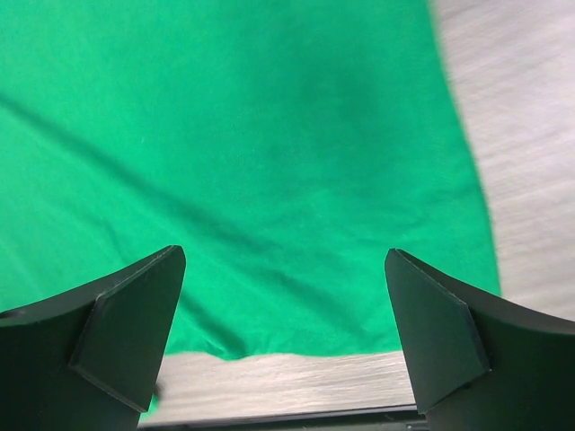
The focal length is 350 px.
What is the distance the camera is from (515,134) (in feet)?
0.651

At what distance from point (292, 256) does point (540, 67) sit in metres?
0.190

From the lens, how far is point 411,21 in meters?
0.192

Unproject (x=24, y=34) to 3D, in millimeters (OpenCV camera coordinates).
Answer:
(-201, -137, 265)

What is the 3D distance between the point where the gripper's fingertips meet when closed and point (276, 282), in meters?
0.138

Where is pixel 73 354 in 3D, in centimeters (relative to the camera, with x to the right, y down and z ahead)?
(-4.6, 3.0, 7.5)

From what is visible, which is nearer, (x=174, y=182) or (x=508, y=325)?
(x=508, y=325)

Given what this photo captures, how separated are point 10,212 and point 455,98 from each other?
0.401 meters

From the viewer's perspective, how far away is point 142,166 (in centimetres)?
27.8

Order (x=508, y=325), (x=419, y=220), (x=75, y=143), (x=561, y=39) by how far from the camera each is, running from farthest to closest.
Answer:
(x=75, y=143) > (x=419, y=220) > (x=561, y=39) > (x=508, y=325)

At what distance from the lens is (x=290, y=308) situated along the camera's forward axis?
0.946 feet

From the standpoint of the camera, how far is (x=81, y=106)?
10.80 inches

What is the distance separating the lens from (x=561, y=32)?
17.6 centimetres

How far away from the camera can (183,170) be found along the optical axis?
0.268 m

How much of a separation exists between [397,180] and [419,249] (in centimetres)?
5.1

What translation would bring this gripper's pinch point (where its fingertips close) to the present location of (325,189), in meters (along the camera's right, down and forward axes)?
(0.028, -0.035, 0.093)

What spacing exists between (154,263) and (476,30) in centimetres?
19.8

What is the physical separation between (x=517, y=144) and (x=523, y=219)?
0.047m

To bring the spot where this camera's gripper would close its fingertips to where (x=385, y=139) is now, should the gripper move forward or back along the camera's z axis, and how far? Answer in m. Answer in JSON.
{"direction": "forward", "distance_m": 0.069}

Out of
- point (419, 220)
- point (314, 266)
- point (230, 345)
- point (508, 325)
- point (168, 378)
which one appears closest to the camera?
point (508, 325)

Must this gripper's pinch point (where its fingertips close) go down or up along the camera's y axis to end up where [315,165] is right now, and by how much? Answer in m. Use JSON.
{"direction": "up", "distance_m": 0.051}

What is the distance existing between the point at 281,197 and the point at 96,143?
0.160 m

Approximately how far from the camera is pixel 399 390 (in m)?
0.291

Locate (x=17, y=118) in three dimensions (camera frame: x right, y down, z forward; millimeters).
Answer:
(-231, -82, 297)

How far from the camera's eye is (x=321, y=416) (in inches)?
12.94

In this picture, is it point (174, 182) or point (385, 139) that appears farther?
point (174, 182)

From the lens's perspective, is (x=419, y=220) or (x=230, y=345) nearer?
(x=419, y=220)
